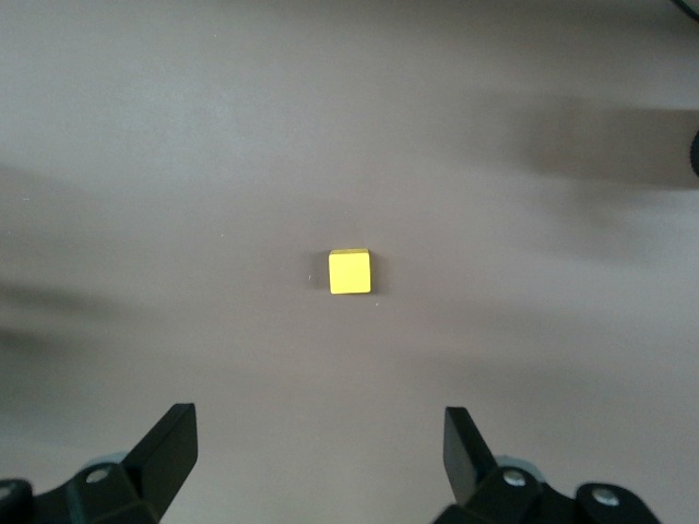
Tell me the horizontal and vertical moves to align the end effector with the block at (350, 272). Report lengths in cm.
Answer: right: 1.1, up: 0.7
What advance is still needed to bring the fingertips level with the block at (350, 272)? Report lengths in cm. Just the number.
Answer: 36.2
